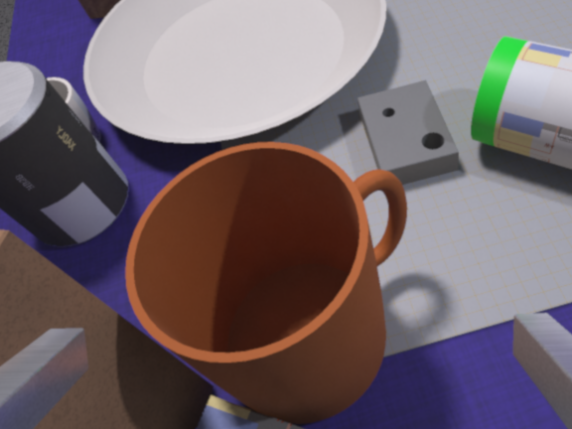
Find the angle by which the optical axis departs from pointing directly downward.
35°
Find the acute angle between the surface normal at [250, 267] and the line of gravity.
88°
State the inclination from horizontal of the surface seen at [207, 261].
89°
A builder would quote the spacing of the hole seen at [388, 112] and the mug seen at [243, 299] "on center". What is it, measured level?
16.1 centimeters
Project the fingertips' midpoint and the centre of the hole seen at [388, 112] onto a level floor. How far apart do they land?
21.2 centimeters
